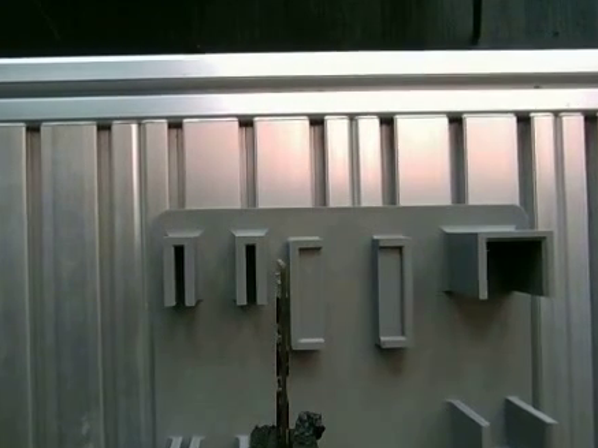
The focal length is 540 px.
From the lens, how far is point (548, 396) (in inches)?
12.55

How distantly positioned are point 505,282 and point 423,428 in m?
0.092

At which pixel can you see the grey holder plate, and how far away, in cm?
[359,394], 30.0 cm

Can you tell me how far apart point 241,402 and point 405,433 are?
0.092 m

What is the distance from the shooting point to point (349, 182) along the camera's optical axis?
1.007ft

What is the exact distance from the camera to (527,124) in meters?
0.325

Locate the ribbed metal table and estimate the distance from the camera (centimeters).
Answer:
(18,298), 28.3 centimeters

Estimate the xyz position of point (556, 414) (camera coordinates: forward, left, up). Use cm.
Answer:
(32.0, -14.5, -10.8)

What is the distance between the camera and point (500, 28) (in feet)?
3.949

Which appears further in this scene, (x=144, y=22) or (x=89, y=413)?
(x=144, y=22)

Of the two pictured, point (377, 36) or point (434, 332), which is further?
point (377, 36)

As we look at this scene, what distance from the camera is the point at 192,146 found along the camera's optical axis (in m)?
0.296

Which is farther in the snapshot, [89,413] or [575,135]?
[575,135]

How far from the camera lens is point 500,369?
31.0 centimetres

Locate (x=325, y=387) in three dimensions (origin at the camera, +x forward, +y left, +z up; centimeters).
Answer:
(29.7, -1.4, -8.9)

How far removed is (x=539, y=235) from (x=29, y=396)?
0.279 meters

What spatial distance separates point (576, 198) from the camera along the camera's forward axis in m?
0.324

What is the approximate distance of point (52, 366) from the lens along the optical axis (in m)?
0.286

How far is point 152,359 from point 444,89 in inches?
8.81
